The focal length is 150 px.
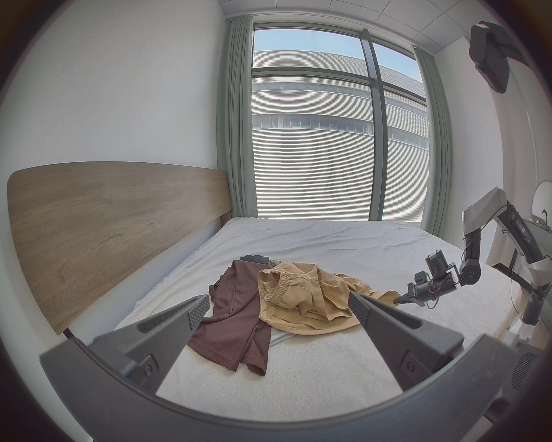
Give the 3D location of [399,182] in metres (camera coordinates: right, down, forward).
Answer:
(1.426, -0.449, 1.393)

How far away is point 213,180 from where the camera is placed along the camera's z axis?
1.122m

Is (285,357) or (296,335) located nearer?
(285,357)

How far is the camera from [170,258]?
2.108ft

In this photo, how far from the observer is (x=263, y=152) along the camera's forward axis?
4.780 ft

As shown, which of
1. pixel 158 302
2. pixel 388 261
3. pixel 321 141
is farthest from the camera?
pixel 321 141

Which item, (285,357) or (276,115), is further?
(276,115)

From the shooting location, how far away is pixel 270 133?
140.7 centimetres

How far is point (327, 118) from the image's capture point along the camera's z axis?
1.348 meters

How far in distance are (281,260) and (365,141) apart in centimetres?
161.5

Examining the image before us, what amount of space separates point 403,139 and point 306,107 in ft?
3.886

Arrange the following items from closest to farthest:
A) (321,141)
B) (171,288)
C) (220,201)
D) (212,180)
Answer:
(171,288), (212,180), (220,201), (321,141)

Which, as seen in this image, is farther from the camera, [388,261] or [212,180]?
[212,180]

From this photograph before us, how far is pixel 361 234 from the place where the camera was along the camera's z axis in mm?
1050

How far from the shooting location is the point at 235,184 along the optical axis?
139.4 cm

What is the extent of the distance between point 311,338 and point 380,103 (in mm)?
2098

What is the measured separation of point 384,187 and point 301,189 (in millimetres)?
944

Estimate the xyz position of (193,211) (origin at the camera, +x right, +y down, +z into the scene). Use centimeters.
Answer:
(-50.1, -6.2, 82.8)

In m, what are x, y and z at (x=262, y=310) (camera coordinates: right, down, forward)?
(-0.038, 0.248, 0.375)

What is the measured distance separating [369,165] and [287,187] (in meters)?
0.992

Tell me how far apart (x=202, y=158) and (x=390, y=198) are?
1957 millimetres

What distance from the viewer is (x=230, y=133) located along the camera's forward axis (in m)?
1.253

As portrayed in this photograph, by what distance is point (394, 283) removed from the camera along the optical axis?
498 mm
